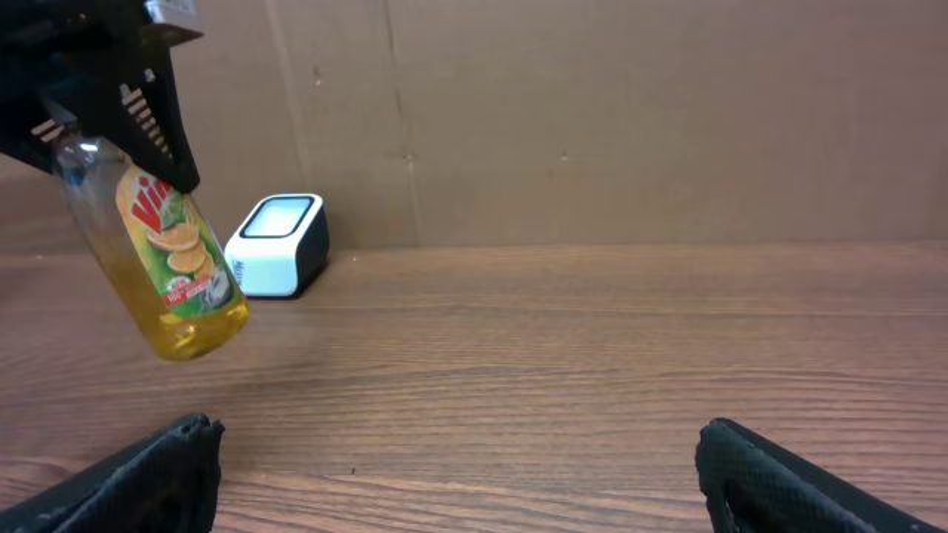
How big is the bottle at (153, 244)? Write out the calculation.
Actual size ≈ 12.6 cm
Endpoints: (88, 138), (215, 345)
Size in pixels = √((215 - 88)² + (345 - 138)²) = 243 px
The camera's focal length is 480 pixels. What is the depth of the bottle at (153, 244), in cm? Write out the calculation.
Depth = focal length · actual size / size in pixels = 480 · 12.6 / 243 = 24.9 cm
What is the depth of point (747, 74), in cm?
51.4
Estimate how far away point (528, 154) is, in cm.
58.4
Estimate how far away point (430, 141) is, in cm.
59.5
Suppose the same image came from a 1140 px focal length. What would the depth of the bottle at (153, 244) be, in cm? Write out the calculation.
Depth = focal length · actual size / size in pixels = 1140 · 12.6 / 243 = 59.1 cm
